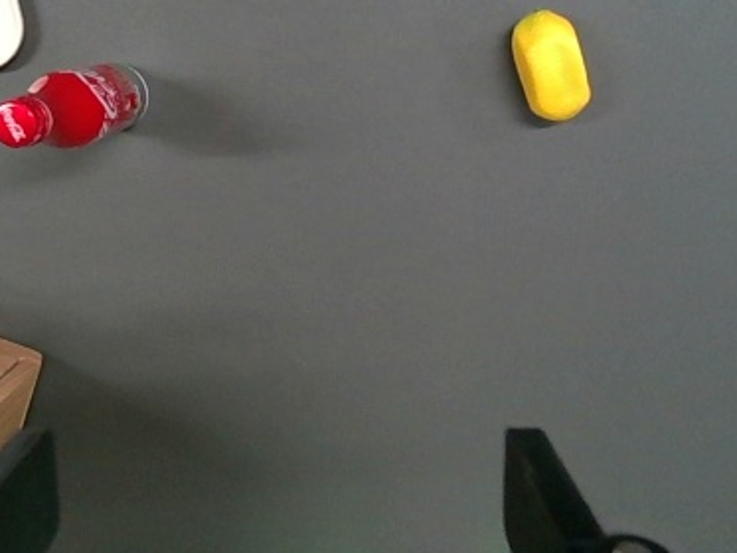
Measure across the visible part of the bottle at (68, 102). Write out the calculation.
Physical span: about 4.8 cm
Edges: (63, 72), (75, 146)
Span in pixels = sqrt((75 - 63)^2 + (146 - 72)^2) = 75 px
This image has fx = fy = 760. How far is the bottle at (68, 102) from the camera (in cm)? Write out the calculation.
Depth = focal length * physical span / span in pixels = 760 * 4.8 / 75 = 48.6 cm
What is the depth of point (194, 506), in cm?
66.2
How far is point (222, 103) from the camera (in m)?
0.599
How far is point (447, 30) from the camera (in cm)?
58.6
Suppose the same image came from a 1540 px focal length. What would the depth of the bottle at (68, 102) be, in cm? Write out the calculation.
Depth = focal length * physical span / span in pixels = 1540 * 4.8 / 75 = 98.6 cm
